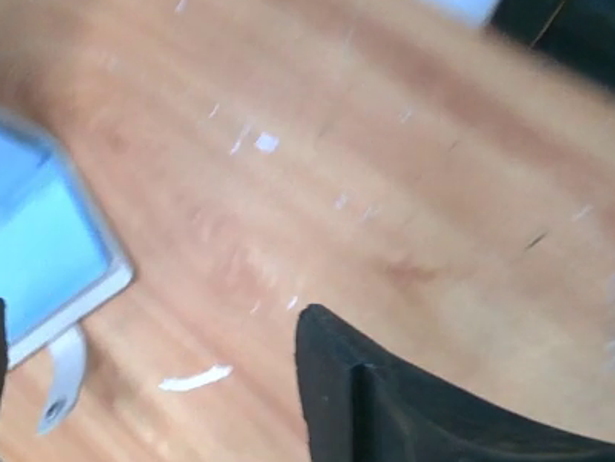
(1) Estimate depth: the spot at (x=374, y=215). In cm, please. Answer in a sentence.
Solution: The z-distance from the camera to the spot at (x=374, y=215) is 26.3 centimetres.
(2) From this vantage point, how far off is the spot at (x=13, y=22) (cm)? Answer in a sentence.
Solution: In this image, the depth of the spot at (x=13, y=22) is roughly 29.2 centimetres.
(3) How far does the camera sit from the spot at (x=149, y=34) (cm)? Answer in a sentence.
Solution: From the lens, the spot at (x=149, y=34) is about 27.8 centimetres away.
(4) Tell me the distance from the viewpoint to the spot at (x=138, y=75). In cm, please. Answer in a sentence.
Solution: The camera sees the spot at (x=138, y=75) at a depth of 28.0 centimetres.
(5) Where along the depth axis is the spot at (x=506, y=241), counting from the camera (cm)? Answer in a sentence.
Solution: Seen from the camera, the spot at (x=506, y=241) lies at a depth of 25.4 centimetres.
(6) Let me check the distance from the spot at (x=506, y=241) to the spot at (x=75, y=13). In cm, please. Answer in a sentence.
Solution: A string stretched from the spot at (x=506, y=241) to the spot at (x=75, y=13) would measure 20.5 centimetres.
(7) At what distance from the camera does the spot at (x=522, y=356) appear (cm)? Tell me briefly.
Solution: The depth at the spot at (x=522, y=356) is 25.6 centimetres.
(8) Quick one: depth of the spot at (x=75, y=13) (cm)? Tell me briefly.
Solution: The depth of the spot at (x=75, y=13) is 28.5 centimetres.
